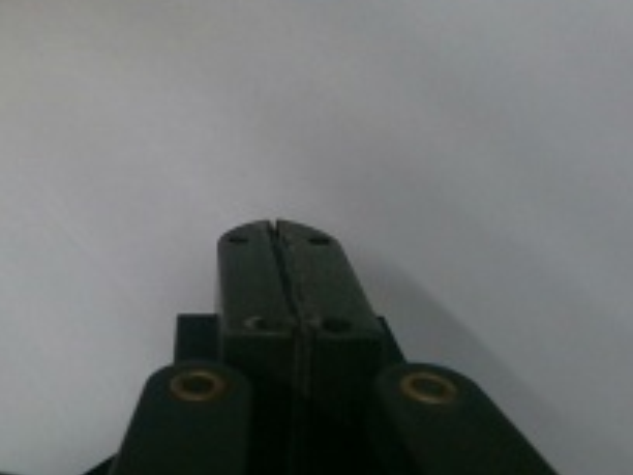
[request] what depth is the spot at (255, 197) at
In cm, please.
[reply] The spot at (255, 197) has a depth from the camera of 12.5 cm.
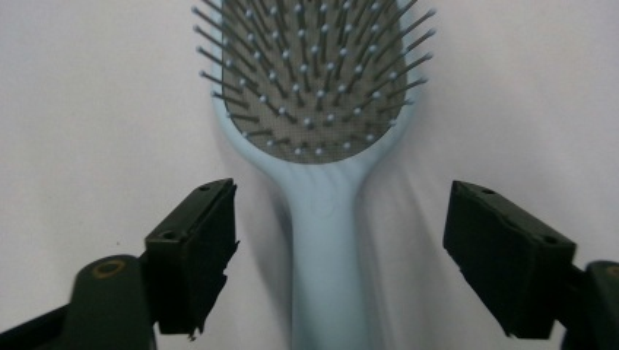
[request] what depth is the spot at (307, 207) at
In cm, please.
[reply] The spot at (307, 207) has a depth from the camera of 8.6 cm.
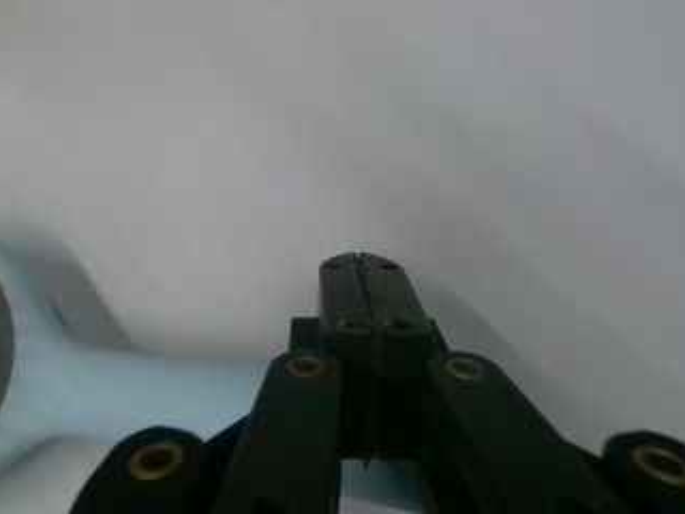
[request] what depth is the spot at (683, 33) at
In cm, please.
[reply] The spot at (683, 33) has a depth from the camera of 14.9 cm.
